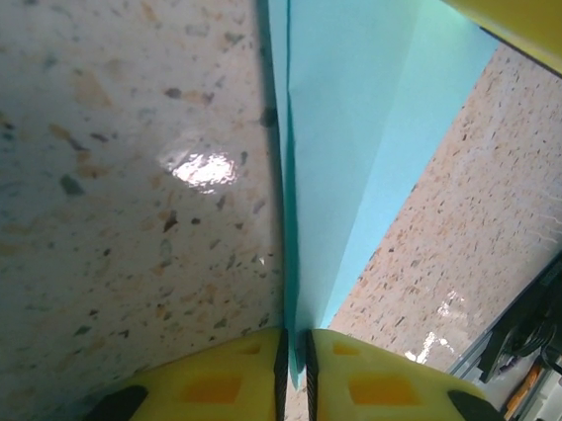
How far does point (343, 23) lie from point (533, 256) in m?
0.278

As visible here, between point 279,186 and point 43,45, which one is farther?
point 279,186

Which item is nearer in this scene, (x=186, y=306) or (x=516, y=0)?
(x=516, y=0)

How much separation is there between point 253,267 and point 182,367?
2.2 centimetres

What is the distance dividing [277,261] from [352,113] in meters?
0.034

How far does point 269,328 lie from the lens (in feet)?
0.286

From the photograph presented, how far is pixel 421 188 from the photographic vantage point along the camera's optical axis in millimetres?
110

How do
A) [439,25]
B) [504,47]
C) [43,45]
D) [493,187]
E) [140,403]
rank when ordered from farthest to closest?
[493,187], [504,47], [439,25], [140,403], [43,45]

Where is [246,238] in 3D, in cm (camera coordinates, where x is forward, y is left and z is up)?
(7.2, 0.6, -0.5)

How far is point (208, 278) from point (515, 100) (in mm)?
122

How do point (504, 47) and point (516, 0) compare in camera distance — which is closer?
point (516, 0)

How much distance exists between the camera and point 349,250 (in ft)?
0.315

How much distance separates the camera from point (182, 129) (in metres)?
0.054

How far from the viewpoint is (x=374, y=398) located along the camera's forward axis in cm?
7.2

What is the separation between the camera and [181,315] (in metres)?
0.070

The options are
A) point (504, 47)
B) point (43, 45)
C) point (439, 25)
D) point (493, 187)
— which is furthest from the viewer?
point (493, 187)

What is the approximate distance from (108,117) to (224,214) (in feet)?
0.082

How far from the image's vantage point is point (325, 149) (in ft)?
0.243

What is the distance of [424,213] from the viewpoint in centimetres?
11.9

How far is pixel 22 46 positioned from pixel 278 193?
0.145ft

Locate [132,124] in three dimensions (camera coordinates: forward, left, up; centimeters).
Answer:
(4.9, 1.9, 1.1)

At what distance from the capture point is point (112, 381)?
2.59 inches

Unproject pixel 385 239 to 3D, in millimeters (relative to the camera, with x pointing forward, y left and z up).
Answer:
(109, -30, -8)
